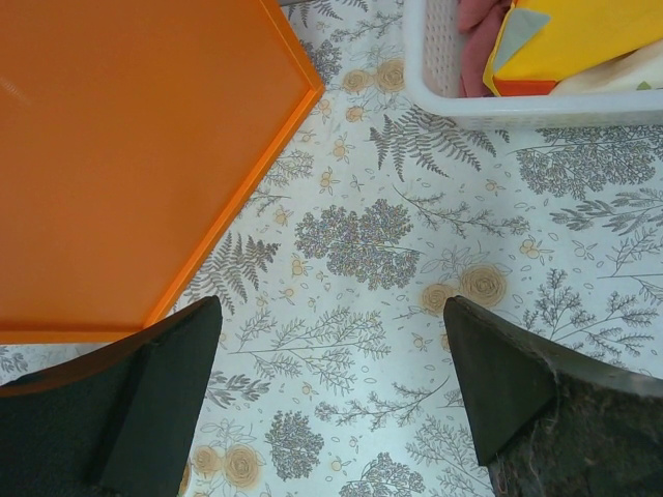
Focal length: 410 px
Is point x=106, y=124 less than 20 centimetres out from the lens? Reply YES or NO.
NO.
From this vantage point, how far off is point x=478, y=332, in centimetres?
11.6
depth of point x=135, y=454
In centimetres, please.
8.5
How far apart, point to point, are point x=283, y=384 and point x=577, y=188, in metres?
0.324
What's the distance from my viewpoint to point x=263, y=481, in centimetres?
38.4
